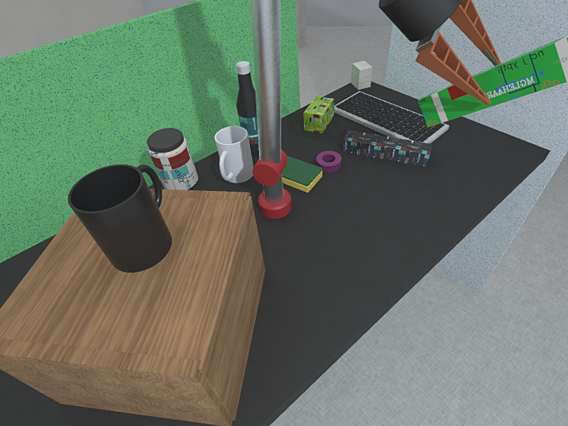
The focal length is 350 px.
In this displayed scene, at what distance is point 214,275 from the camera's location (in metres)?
0.434

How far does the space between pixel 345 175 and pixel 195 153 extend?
687 millimetres

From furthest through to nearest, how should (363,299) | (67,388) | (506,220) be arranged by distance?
(506,220), (363,299), (67,388)

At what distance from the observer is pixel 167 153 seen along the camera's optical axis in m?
0.758

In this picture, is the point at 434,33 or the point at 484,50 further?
the point at 484,50

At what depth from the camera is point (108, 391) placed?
1.430ft

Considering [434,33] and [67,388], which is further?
[67,388]

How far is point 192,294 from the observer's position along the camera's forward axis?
1.370ft

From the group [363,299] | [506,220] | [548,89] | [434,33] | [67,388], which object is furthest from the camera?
[506,220]

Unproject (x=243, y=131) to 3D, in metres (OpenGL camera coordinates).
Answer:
(-0.093, 0.189, -0.817)

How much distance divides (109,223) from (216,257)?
0.134 metres

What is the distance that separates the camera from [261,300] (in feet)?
2.042

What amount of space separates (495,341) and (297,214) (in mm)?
1090

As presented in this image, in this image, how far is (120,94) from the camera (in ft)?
3.381

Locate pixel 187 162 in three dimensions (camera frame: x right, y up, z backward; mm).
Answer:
(-220, 114, -802)

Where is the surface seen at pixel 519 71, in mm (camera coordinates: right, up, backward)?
(284, 171, -424)

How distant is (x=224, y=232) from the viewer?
48.2cm

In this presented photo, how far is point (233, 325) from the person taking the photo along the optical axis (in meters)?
0.463

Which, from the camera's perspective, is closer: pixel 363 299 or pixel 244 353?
pixel 244 353

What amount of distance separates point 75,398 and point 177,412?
0.491ft

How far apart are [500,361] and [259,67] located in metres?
1.367

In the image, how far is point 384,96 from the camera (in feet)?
3.563

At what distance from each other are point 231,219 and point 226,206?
2.7cm
